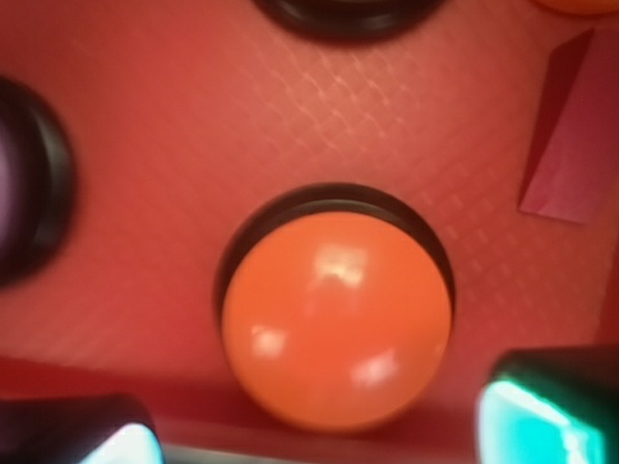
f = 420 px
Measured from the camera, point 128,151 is 0.162 m away.
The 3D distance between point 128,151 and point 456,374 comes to 0.156 m.
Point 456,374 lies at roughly 0.164 m from the camera.
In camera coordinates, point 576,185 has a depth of 0.151 m.
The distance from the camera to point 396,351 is 0.127 m.
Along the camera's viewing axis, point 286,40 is 0.158 m out.
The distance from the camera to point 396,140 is 0.158 m.
